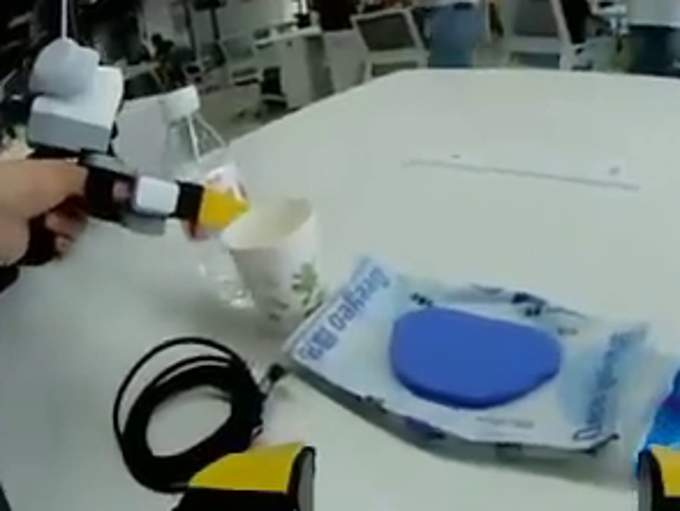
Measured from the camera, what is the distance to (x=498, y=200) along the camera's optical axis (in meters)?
0.465

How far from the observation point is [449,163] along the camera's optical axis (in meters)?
0.578

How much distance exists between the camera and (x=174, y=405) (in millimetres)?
316

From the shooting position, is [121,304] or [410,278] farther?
[121,304]

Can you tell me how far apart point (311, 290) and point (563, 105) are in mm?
598

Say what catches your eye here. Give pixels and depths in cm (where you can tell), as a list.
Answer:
- paper cup [276,257]: 31.1 cm
- clear packet [472,352]

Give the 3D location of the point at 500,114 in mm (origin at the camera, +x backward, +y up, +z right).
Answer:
(-726, 228, 251)

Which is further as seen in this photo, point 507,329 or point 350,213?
point 350,213

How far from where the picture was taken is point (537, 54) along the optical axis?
245.9 cm

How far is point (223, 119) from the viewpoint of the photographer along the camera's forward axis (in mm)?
4718

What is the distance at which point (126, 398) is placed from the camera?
13.15 inches

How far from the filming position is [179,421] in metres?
0.302

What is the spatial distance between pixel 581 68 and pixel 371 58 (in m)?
1.338

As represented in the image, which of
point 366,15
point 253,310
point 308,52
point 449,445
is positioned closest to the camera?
point 449,445

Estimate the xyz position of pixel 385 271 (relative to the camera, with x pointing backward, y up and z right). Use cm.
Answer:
(-35.9, -1.2, 3.3)

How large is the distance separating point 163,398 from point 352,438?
14.5cm

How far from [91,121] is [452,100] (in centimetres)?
71.1

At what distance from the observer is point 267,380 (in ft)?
0.975
